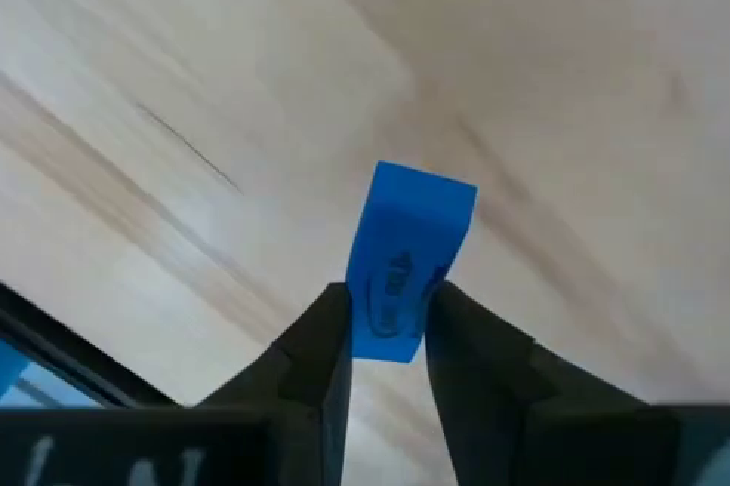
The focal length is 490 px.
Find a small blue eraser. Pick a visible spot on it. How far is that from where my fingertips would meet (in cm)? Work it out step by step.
Where the fingertips would meet: at (391, 309), depth: about 10.9 cm
Small blue eraser: at (419, 203), depth: about 8.9 cm
Forward = object depth - fingertip depth = 8.9 - 10.9 = -2.0 cm
Right of the fingertips: about 0.3 cm
Down from the fingertips: about -2.3 cm
Straight-line distance = sqrt(forward^2 + right^2 + down^2) = sqrt((-2.0)^2 + 0.3^2 + (-2.3)^2) = 3.1 cm
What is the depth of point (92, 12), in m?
0.14
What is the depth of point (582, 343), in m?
0.17
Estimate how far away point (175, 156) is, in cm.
15.8
